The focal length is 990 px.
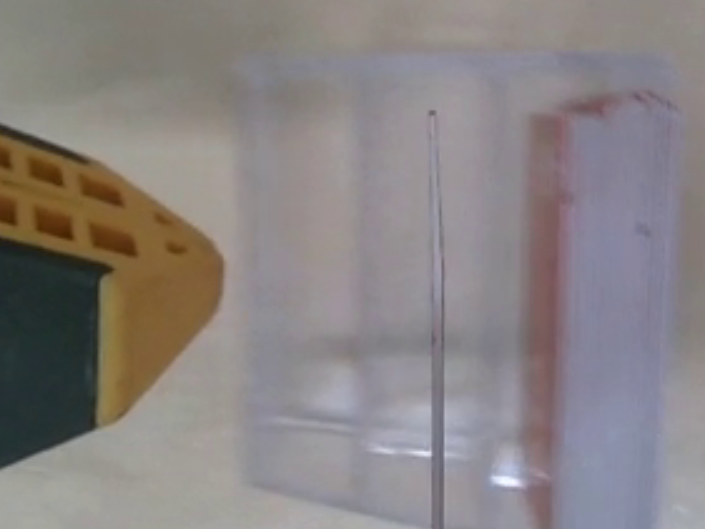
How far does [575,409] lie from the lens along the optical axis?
0.570ft

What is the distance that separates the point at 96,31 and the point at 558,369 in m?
0.188

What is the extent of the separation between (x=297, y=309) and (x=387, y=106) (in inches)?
2.51

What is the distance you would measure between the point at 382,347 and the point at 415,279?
0.072ft

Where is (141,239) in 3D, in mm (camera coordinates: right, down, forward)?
(-42, -5, 206)

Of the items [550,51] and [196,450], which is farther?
[196,450]

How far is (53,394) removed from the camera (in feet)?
0.631

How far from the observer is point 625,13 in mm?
239

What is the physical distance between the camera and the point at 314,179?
0.278 m

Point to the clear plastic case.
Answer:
(357, 297)

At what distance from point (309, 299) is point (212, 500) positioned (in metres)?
0.073

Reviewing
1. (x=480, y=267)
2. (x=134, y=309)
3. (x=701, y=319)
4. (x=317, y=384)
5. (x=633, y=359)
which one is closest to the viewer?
(x=633, y=359)

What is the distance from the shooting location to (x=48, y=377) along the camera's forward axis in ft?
0.623

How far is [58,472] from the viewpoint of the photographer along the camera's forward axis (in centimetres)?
32.7

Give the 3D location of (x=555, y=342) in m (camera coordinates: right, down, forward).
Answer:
(0.036, 0.014, 0.174)

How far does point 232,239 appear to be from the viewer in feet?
0.953

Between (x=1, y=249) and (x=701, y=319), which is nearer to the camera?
(x=1, y=249)

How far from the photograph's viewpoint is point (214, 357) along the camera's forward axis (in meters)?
0.298
